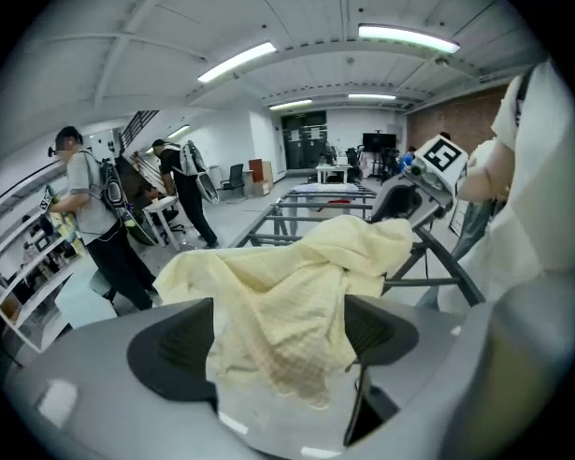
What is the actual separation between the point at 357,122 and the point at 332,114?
1.011m

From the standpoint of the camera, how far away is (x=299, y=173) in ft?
20.226

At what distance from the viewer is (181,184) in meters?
1.407

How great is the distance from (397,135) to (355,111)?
71.83 inches

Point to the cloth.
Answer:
[294, 292]

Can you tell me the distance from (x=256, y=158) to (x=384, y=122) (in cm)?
501.5

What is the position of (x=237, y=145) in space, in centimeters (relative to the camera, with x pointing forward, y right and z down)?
(371.3, -146.1, -254.9)

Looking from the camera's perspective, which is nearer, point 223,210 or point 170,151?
point 170,151

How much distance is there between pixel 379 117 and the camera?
13.079 ft

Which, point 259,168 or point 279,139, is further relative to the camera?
point 279,139

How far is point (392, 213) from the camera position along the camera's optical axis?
235mm

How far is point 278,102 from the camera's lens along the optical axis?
347.0 cm

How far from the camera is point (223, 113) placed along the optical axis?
326.9cm

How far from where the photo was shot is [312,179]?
147.44 inches

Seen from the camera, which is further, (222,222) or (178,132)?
(178,132)

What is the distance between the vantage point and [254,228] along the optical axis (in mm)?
371

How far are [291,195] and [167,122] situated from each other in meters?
5.535

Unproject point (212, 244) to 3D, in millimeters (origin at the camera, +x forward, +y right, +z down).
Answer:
(1900, -1090, 213)
